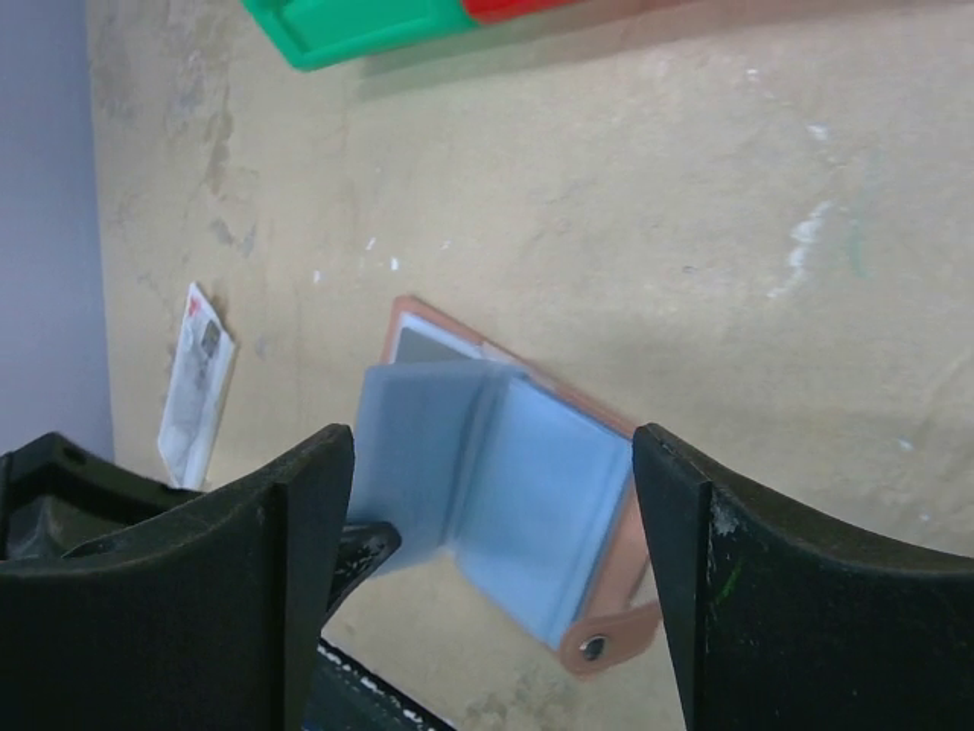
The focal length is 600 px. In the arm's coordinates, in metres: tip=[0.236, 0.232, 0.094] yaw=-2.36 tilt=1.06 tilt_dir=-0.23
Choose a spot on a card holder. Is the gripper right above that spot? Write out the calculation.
Card holder: at (556, 492)
Spot straight below the gripper: (653, 409)
Gap right in the image: about -0.036 m
Gap up in the image: about -0.033 m
Image right, in the arm's axes = (cos(yaw), sin(yaw)) = (cos(-2.36), sin(-2.36)) = (-0.710, -0.704)
Image up, in the arm's axes = (-sin(yaw), cos(yaw)) = (0.704, -0.710)
Move = gap right * image right + gap up * image up = -0.036 * (-0.710, -0.704) + (-0.033) * (0.704, -0.710) = (0.002, 0.049) m
Target = tip + move = (0.236, 0.232) + (0.002, 0.049) = (0.238, 0.281) m
Length of the move = sqrt(0.002^2 + 0.049^2) = 0.049 m
Lined up (within 0.02 m)? 0.049 >= 0.02, so no
